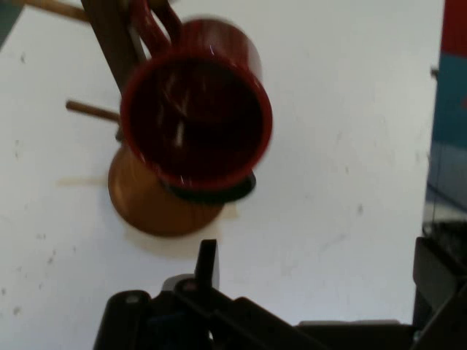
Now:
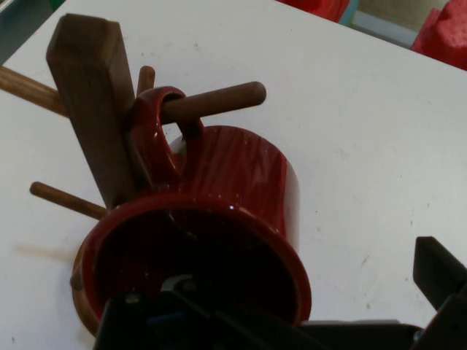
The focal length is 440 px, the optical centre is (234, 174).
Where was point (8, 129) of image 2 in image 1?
[24, 94]
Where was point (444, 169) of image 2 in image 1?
[396, 51]
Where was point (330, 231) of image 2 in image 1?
[308, 120]
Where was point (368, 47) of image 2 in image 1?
out of view
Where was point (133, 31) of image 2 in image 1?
out of view
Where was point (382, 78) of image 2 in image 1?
out of view
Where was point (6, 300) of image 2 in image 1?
[61, 221]
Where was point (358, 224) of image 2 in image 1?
[330, 110]
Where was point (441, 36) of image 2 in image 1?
out of view
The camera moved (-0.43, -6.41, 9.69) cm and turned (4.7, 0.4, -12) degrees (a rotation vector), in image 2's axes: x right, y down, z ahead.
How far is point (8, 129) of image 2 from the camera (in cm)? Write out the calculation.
In image 1: (24, 94)
Lens distortion: small
Corrected for the turn = (24, 94) rotated by (-4.7, -0.4, 12) degrees = (41, 89)
Shift in y = 89 - 129 = -40 px
Pixels from centre = 89 - 174 = -85 px
Depth = (focal length * move down - pixels from centre * move ahead) / shift = (440 * (-6.41) - (-85) * 9.69) / (-40) = (-2820.4 - (-823.65)) / (-40) = -1996.75 / (-40) = 49.9 cm
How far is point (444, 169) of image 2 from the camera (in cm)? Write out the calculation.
In image 1: (396, 51)
Lens distortion: small
Corrected for the turn = (396, 51) rotated by (-4.7, -0.4, 12) degrees = (408, 124)
Shift in y = 124 - 169 = -45 px
Pixels from centre = 124 - 174 = -50 px
Depth = (focal length * move down - pixels from centre * move ahead) / shift = (440 * (-6.41) - (-50) * 9.69) / (-45) = (-2820.4 - (-484.5)) / (-45) = -2335.9 / (-45) = 51.9 cm
